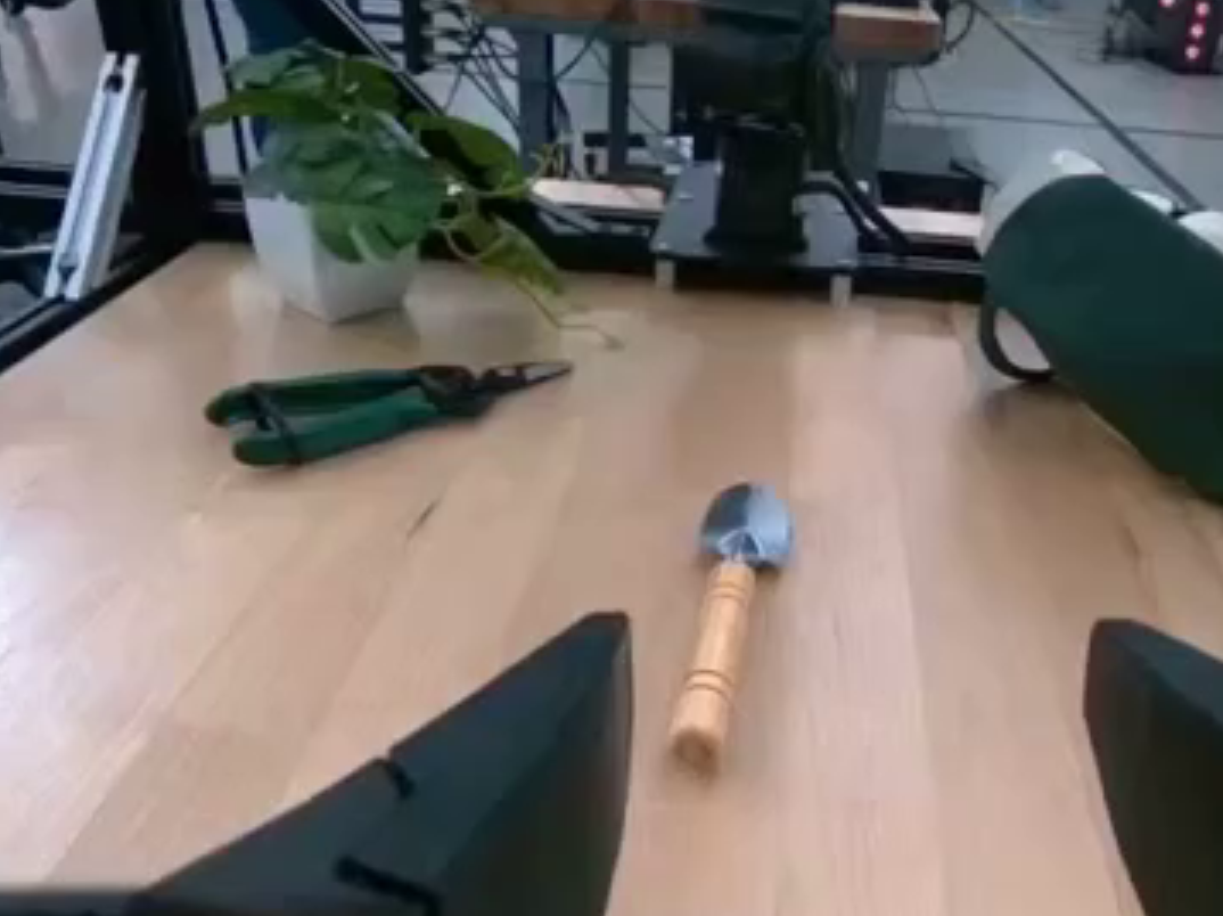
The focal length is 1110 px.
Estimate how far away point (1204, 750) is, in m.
0.083
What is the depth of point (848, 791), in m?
0.324
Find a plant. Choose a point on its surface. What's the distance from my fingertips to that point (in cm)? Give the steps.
Where the fingertips would meet: pixel (880, 668), depth ~ 10.9 cm
Plant: pixel (346, 158), depth ~ 51.5 cm
Ahead = object depth - fingertip depth = 51.5 - 10.9 = 40.6 cm
Right of the fingertips ~ -20.9 cm
Down from the fingertips ~ -16.8 cm
Distance = sqrt(ahead**2 + right**2 + down**2) = sqrt(40.6**2 + (-20.9)**2 + (-16.8)**2) = 48.7 cm
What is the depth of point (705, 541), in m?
0.422
